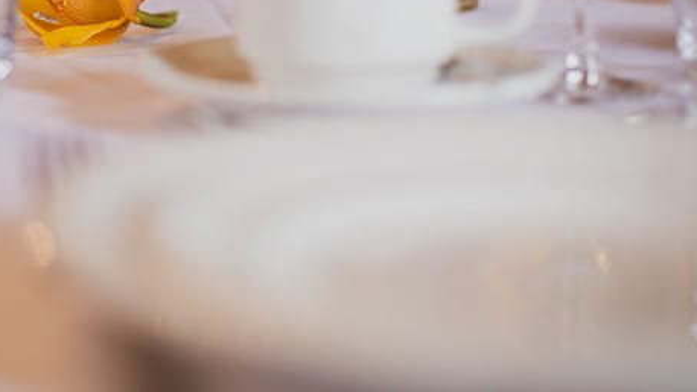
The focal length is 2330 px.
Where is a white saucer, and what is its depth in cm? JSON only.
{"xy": [449, 91], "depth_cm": 81.6}
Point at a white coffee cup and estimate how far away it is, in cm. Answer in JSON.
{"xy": [362, 2], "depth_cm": 81.7}
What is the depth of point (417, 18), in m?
0.823
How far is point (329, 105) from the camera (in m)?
0.815
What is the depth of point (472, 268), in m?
0.677
